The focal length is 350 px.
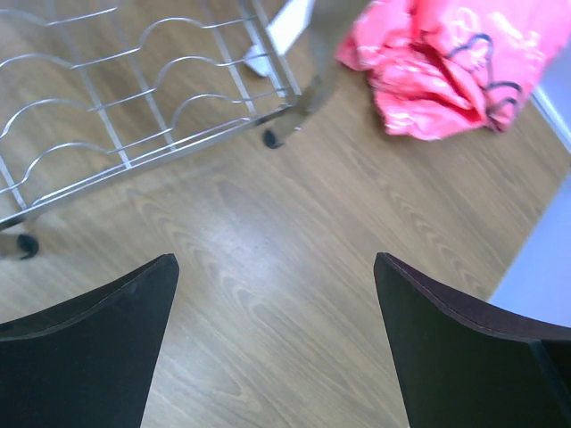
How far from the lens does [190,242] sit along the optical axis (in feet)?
1.167

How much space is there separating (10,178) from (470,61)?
19.48 inches

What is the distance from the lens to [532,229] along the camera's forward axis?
1.718 feet

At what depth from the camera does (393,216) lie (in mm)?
440

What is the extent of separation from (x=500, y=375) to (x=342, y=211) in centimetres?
35.8

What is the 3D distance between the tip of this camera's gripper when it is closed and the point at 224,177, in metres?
0.240

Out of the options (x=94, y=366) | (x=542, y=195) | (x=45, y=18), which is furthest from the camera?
(x=542, y=195)

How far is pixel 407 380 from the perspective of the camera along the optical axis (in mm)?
110

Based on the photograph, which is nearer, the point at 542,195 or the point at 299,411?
the point at 299,411

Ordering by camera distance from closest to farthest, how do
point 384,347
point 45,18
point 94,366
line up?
point 94,366 → point 45,18 → point 384,347

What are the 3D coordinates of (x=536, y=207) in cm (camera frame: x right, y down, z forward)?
(38.0, -1.3, 52.9)

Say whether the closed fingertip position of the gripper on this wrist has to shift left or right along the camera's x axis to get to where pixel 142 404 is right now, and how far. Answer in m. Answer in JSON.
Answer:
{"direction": "left", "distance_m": 0.042}

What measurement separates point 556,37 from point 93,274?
0.611 m

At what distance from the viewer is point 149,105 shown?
1.158ft

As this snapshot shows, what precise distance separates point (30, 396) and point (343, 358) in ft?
1.242

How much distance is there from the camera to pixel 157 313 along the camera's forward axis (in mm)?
127

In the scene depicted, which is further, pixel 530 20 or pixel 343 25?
pixel 530 20

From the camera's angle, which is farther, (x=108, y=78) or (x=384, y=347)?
(x=384, y=347)

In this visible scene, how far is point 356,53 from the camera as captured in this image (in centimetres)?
40.1

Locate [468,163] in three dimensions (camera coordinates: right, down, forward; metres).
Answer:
(0.254, -0.073, 0.489)

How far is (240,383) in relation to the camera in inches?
14.22

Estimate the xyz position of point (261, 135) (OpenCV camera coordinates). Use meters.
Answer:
(-0.029, -0.089, 0.390)

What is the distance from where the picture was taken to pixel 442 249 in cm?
46.3

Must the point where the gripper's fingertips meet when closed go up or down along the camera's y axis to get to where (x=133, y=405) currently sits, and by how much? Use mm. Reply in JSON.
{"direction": "down", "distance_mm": 39}

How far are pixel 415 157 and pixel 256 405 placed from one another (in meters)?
0.353

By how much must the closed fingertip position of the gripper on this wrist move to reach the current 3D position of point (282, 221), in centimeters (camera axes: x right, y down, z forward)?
(0.0, -1.3, 24.1)

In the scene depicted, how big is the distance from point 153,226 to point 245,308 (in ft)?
0.414
